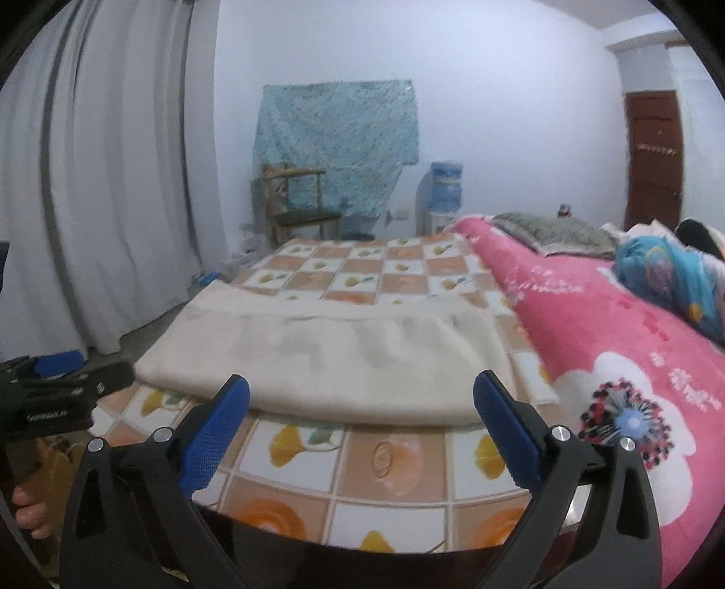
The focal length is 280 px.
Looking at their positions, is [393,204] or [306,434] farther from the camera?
[393,204]

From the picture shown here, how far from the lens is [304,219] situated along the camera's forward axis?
1637 millimetres

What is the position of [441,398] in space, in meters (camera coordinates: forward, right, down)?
(0.261, 0.083, 0.100)

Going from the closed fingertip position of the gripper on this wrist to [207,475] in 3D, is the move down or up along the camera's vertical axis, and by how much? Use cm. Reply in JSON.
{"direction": "down", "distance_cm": 1.9}

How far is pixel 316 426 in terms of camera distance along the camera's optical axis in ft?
0.87

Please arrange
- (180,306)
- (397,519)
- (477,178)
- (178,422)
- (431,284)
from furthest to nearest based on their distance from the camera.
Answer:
(477,178)
(180,306)
(431,284)
(178,422)
(397,519)

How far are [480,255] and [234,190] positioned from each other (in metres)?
1.88

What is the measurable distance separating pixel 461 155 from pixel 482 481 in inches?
90.22

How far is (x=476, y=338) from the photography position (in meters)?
0.33

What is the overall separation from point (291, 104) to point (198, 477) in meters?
2.47

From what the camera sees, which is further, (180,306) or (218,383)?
(180,306)

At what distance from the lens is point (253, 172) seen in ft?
6.82

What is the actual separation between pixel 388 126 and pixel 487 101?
0.88 metres

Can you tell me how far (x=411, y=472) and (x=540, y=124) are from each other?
105.38 inches

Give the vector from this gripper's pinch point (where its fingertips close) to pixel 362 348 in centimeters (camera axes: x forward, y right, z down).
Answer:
(20.5, 0.2, 2.4)

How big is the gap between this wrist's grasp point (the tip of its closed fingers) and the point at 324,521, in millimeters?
156

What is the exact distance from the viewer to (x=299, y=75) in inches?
67.21

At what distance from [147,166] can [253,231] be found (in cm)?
114.4

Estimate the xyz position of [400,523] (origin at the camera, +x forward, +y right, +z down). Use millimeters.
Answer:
(169, 33, 181)

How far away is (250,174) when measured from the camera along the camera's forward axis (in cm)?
205.7

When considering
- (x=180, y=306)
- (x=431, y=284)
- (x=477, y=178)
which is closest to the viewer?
(x=431, y=284)

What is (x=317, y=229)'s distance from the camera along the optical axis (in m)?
2.20

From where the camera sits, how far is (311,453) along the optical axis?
9.27 inches

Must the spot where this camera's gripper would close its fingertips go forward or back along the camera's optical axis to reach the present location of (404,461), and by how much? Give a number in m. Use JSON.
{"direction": "forward", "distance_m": 0.095}

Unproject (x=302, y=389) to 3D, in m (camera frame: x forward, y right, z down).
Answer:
(0.277, -0.059, 0.095)

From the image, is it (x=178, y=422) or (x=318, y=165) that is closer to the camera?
(x=178, y=422)

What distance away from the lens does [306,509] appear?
7.22 inches
